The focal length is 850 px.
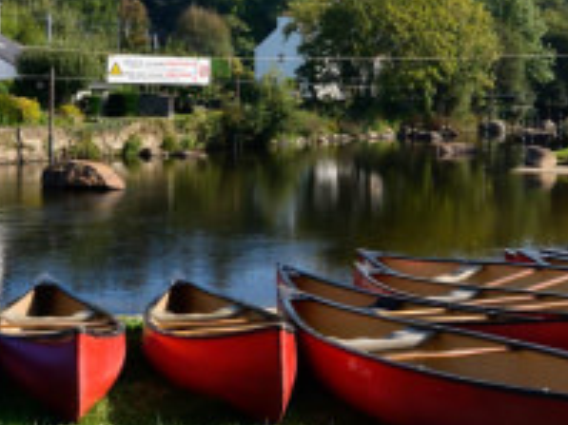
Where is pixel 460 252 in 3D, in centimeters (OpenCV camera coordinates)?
(381, 81, 1849)

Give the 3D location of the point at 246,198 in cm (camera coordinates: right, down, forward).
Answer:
(-125, -54, 2808)

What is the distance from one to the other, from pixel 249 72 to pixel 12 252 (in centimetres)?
4039

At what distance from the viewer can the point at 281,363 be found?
19.9 ft

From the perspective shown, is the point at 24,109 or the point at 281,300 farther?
the point at 24,109

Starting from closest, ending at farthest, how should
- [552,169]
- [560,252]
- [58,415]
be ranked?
[58,415], [560,252], [552,169]

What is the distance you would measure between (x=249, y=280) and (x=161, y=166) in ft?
76.1

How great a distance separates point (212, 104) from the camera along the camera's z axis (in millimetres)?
49894

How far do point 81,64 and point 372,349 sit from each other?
3971 centimetres

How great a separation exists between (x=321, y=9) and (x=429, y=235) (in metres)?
45.0

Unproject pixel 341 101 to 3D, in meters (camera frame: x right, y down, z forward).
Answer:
(3.93, -7.87, 58.47)

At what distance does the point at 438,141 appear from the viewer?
5137 cm

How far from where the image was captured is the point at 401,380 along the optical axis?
225 inches

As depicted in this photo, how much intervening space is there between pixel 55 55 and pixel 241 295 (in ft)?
103

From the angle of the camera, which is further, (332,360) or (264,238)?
(264,238)

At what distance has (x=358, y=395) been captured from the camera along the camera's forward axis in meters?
6.31

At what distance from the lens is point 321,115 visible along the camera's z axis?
5773 centimetres

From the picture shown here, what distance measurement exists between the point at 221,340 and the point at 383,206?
20.3 meters

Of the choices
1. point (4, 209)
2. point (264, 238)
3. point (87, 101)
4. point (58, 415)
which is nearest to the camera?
point (58, 415)

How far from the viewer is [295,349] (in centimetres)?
646

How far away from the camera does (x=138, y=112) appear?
47052 mm

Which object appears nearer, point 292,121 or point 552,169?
point 552,169

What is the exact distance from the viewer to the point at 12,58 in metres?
46.4
